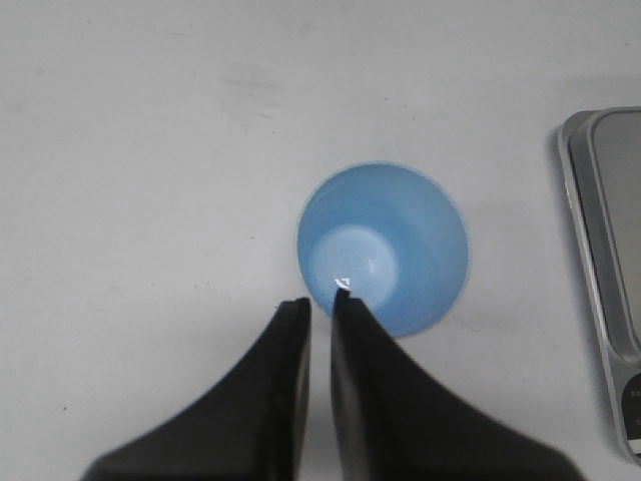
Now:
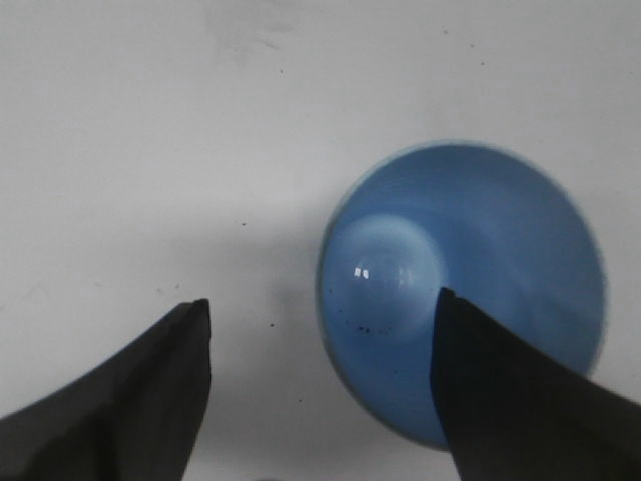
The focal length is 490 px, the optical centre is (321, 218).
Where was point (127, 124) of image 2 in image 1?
[170, 175]
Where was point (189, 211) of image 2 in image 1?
[214, 231]
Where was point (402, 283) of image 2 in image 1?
[367, 271]
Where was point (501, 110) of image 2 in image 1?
[429, 148]
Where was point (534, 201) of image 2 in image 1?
[430, 196]
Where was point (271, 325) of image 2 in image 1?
[275, 306]
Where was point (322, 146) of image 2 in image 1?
[304, 181]
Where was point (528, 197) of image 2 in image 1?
[426, 195]
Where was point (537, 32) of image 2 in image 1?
[451, 93]
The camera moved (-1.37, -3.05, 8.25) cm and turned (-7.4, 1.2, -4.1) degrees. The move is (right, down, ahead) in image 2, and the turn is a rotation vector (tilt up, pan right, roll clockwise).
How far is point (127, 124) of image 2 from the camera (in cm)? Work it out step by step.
Same point in image 1: (170, 175)
Lens distortion: small
Corrected for the turn = (170, 175) rotated by (7.4, -1.2, 4.1) degrees = (161, 98)
Disparity in x = 161 - 127 = 34 px
Pixels from centre = 161 - 321 = -160 px
Depth = (focal length * move right - pixels from centre * move ahead) / disparity = (490 * (-1.37) - (-160) * 8.25) / 34 = (-671.3 - (-1320)) / 34 = 648.7 / 34 = 19.1 cm
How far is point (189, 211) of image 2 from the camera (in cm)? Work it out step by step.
Same point in image 1: (214, 231)
Lens distortion: small
Corrected for the turn = (214, 231) rotated by (7.4, -1.2, 4.1) degrees = (204, 159)
Disparity in y = 159 - 211 = -52 px
Pixels from centre = 159 - 218 = -59 px
Depth = (focal length * move down - pixels from centre * move ahead) / disparity = (490 * (-3.05) - (-59) * 8.25) / (-52) = (-1494.5 - (-486.75)) / (-52) = -1007.75 / (-52) = 19.4 cm
